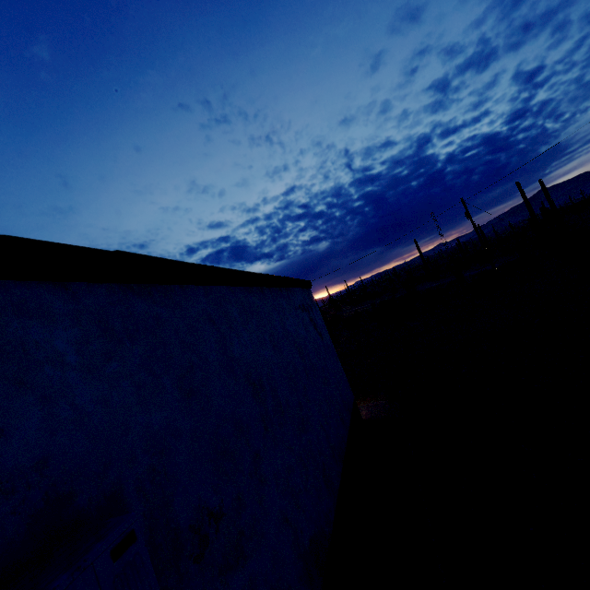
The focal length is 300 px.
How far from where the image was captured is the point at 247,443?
336cm

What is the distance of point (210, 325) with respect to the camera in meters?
3.60

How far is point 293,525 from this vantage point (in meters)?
3.58

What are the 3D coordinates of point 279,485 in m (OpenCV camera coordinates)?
(-0.19, 2.35, 3.64)

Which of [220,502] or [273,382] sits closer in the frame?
[220,502]

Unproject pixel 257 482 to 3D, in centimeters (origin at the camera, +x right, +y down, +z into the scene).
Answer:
(-41, 207, 325)

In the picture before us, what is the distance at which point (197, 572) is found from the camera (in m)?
2.17

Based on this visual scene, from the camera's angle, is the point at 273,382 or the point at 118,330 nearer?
the point at 118,330

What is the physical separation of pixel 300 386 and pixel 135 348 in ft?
12.2

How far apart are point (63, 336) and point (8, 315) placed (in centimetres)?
31

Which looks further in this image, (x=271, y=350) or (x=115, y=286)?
(x=271, y=350)

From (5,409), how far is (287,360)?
4261 millimetres

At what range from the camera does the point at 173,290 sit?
10.5 ft

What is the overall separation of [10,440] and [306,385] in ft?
16.1

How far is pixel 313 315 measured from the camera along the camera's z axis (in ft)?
30.0

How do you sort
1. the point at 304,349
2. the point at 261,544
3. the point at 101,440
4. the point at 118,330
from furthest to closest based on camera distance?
the point at 304,349 > the point at 261,544 > the point at 118,330 > the point at 101,440

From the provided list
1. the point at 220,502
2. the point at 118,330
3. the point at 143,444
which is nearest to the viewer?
the point at 143,444

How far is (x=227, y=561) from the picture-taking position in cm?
245

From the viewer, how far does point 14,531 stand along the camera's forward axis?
139 cm

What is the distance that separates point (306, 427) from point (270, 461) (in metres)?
1.58

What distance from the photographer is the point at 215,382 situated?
10.7ft

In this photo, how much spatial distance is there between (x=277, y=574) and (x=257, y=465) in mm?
993

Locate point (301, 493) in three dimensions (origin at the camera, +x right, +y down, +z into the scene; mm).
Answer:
(95, 2741, 4070)
